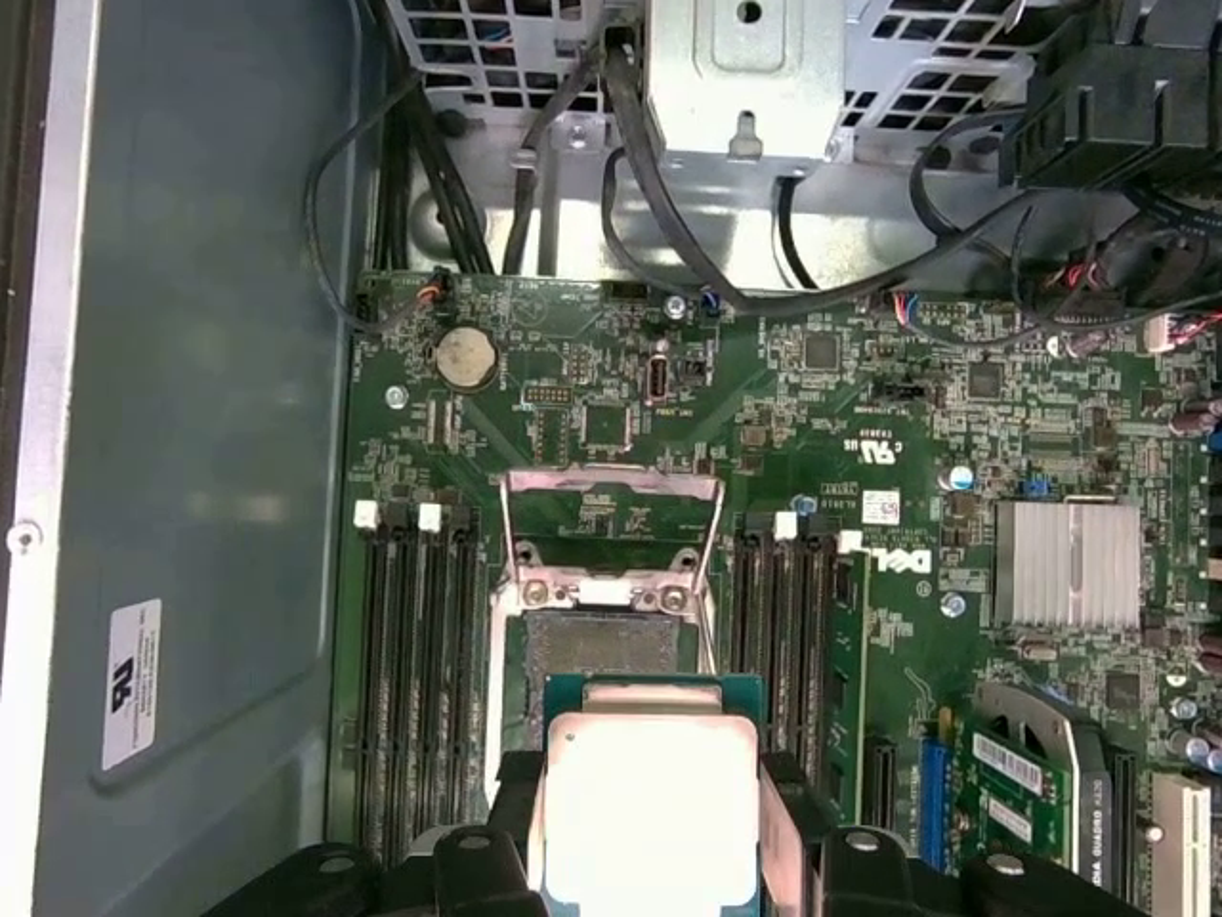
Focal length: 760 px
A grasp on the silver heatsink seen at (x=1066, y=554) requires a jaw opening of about 0.046 metres.
